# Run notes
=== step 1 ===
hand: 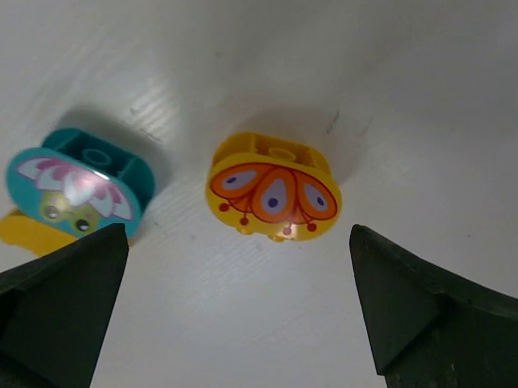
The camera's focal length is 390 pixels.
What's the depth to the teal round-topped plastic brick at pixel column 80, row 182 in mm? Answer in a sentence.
The scene depth at the teal round-topped plastic brick at pixel column 80, row 182 is 173 mm.
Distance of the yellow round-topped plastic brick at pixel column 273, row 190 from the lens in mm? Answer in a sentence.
From the lens, the yellow round-topped plastic brick at pixel column 273, row 190 is about 176 mm away.
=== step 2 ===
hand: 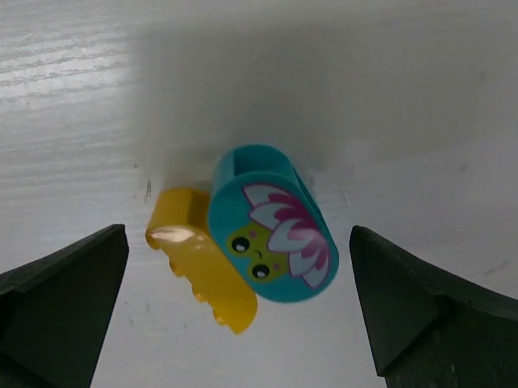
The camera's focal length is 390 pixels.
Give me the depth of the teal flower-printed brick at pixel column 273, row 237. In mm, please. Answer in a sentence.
In this image, the depth of the teal flower-printed brick at pixel column 273, row 237 is roughly 148 mm.
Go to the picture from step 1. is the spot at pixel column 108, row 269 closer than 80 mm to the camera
No
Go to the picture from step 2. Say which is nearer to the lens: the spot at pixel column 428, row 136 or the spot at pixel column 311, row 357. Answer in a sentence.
Depth-wise, of the spot at pixel column 428, row 136 and the spot at pixel column 311, row 357, the nearer is the spot at pixel column 428, row 136.
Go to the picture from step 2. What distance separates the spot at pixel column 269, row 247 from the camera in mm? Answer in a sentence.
Along the camera's viewing axis, the spot at pixel column 269, row 247 is 150 mm out.
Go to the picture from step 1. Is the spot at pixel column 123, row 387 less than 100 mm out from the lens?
No
